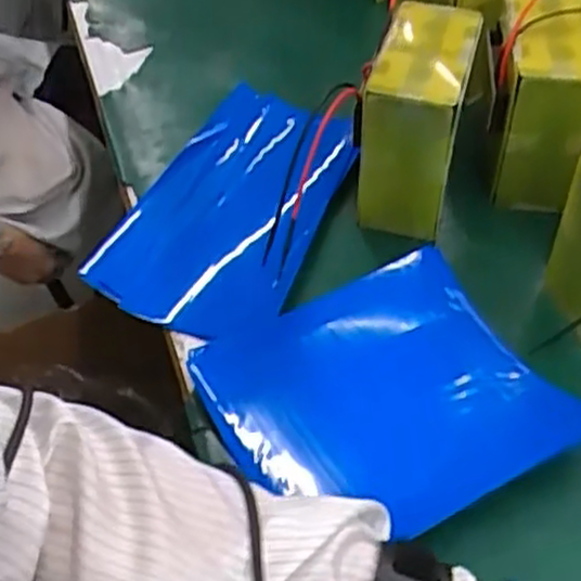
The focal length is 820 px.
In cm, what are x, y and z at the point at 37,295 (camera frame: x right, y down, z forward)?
(-37.7, 0.7, 122.9)

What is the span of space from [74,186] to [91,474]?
72.5 cm

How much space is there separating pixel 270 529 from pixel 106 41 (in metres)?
0.674

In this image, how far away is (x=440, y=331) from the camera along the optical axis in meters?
0.571

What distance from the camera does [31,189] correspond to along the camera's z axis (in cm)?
99.7

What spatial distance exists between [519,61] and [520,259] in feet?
0.567

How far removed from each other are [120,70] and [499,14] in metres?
0.404

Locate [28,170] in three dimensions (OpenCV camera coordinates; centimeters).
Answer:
(-31.8, -14.6, 99.6)

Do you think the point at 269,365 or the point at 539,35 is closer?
the point at 269,365

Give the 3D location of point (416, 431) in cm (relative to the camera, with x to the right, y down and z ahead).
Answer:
(8.8, 9.9, 57.5)

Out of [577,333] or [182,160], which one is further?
[182,160]

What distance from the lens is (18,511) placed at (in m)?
0.332

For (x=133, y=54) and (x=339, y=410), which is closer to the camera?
(x=339, y=410)

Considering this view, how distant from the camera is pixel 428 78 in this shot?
637mm

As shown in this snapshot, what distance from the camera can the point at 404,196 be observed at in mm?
682

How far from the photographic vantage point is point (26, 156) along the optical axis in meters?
0.999

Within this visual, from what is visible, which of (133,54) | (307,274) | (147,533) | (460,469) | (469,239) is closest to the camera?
(147,533)

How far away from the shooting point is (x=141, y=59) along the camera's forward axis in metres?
0.859

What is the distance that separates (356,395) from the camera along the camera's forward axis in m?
0.574

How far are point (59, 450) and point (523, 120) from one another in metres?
0.474

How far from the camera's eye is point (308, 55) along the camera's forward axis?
1.040m

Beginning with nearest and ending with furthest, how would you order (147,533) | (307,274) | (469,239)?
(147,533), (307,274), (469,239)

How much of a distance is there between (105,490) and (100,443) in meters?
0.029
